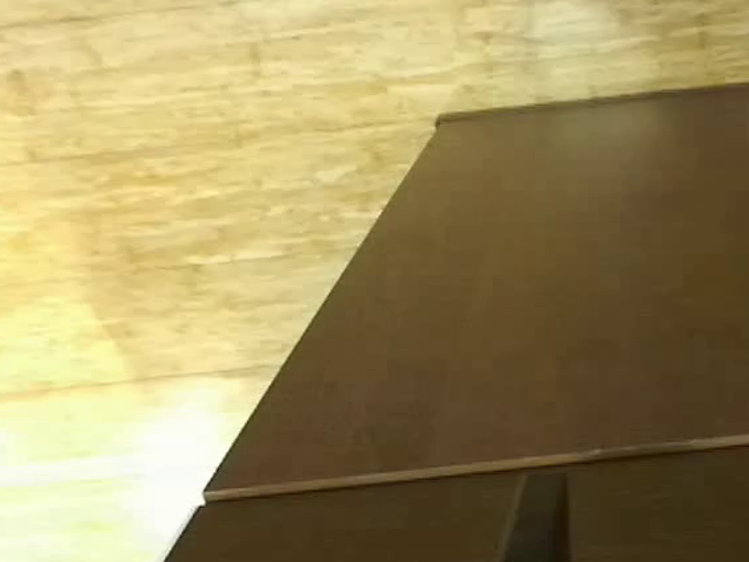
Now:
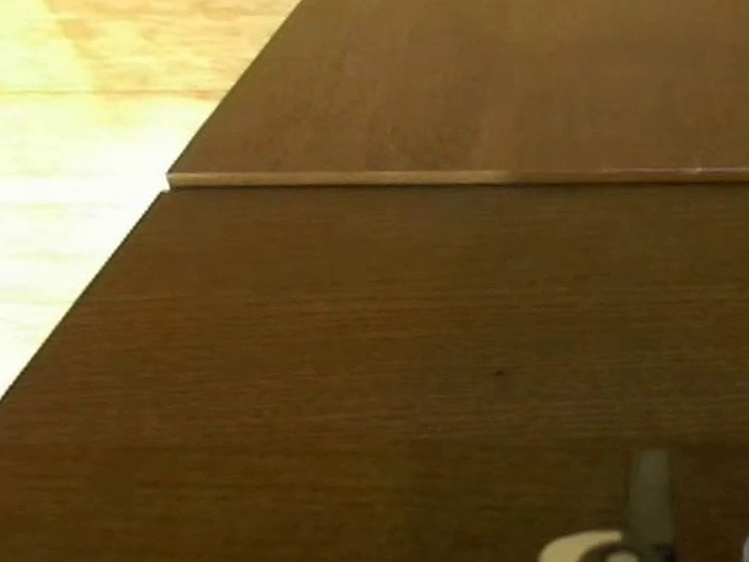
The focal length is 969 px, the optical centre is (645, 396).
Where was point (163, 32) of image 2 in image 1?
[194, 326]
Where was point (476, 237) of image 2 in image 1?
[430, 522]
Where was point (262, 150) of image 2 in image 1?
[274, 465]
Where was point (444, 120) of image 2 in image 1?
[410, 428]
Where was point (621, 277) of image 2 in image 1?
hidden
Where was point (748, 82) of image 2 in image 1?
[642, 371]
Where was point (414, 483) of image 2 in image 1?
out of view
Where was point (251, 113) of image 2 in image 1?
[266, 435]
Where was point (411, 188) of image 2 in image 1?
[384, 487]
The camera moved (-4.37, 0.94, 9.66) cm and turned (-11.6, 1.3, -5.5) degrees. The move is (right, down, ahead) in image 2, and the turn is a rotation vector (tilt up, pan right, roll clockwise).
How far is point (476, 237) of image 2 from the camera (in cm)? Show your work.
Match in image 1: (430, 522)
Lens distortion: small
Corrected for the turn = (430, 522) rotated by (11.6, -1.3, 5.5) degrees = (406, 303)
Parallax in x = 406 - 476 = -70 px
Pixels from centre = 406 - 645 = -239 px
Depth = (focal length * move right - pixels from centre * move ahead) / parallax = (969 * (-4.37) - (-239) * 9.66) / (-70) = (-4234.53 - (-2308.74)) / (-70) = -1925.79 / (-70) = 27.5 cm
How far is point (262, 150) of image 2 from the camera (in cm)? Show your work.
Match in image 1: (274, 465)
Lens distortion: small
Corrected for the turn = (274, 465) rotated by (11.6, -1.3, 5.5) degrees = (249, 230)
Parallax in y = 230 - 150 = 80 px
Pixels from centre = 230 - 396 = -166 px
Depth = (focal length * move down - pixels from centre * move ahead) / parallax = (969 * 0.94 - (-166) * 9.66) / 80 = (910.86 - (-1603.56)) / 80 = 2514.42 / 80 = 31.4 cm
